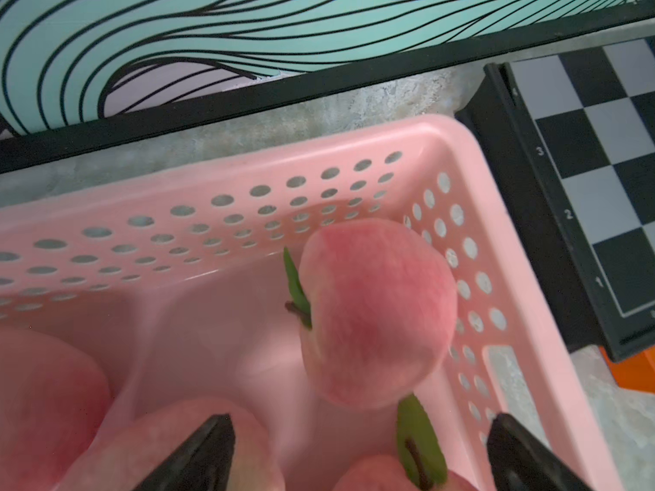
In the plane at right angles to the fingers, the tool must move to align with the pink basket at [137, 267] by 11 centimetres left and 2 centimetres up.
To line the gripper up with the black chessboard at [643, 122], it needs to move 19 centimetres right.
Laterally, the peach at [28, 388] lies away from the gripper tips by 13 centimetres left.
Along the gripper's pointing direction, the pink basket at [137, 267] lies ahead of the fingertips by 6 centimetres.
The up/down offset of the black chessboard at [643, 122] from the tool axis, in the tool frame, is 8 centimetres up.
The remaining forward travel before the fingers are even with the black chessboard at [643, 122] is 15 centimetres.
